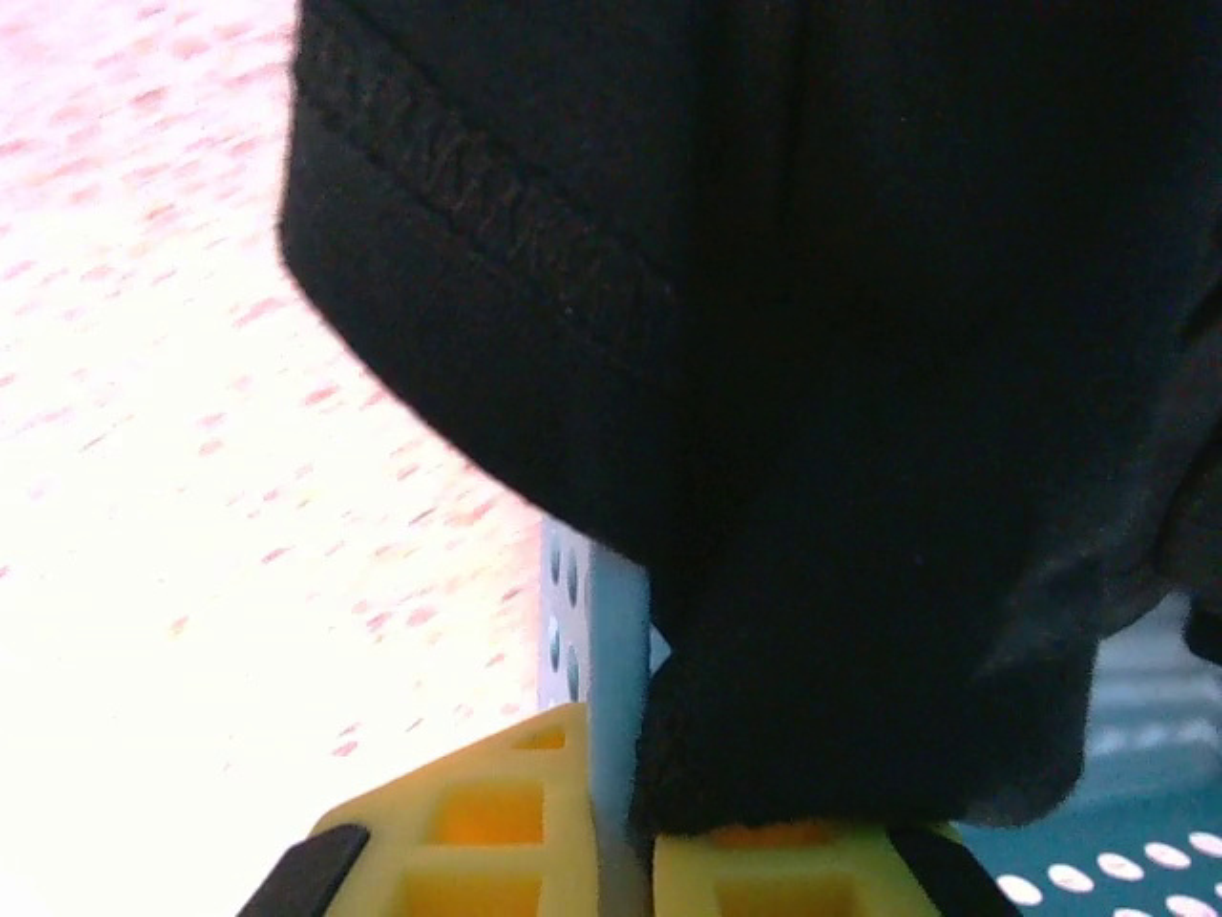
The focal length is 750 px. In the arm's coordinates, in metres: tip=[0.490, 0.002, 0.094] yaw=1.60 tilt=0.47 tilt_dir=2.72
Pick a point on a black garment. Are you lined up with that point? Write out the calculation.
Black garment: pixel (860, 482)
Going straight down, the gripper lands at: (550, 609)
Gap right in the image ≈ 0.009 m
Gap up in the image ≈ 0.035 m
Image right, in the arm's axes = (cos(yaw), sin(yaw)) = (cos(1.60), sin(1.60)) = (-0.029, 1.000)
Image up, in the arm's axes = (-sin(yaw), cos(yaw)) = (-1.000, -0.029)
Move = gap right × image right + gap up × image up = 0.009 × (-0.029, 1.000) + 0.035 × (-1.000, -0.029) = (-0.035, 0.008) m
New position = tip + move = (0.490, 0.002) + (-0.035, 0.008) = (0.455, 0.010) m
Length of the move = √((-0.035)² + 0.008²) = 0.036 m
Lined up (within 0.02 m)? 0.036 ≥ 0.02, so no
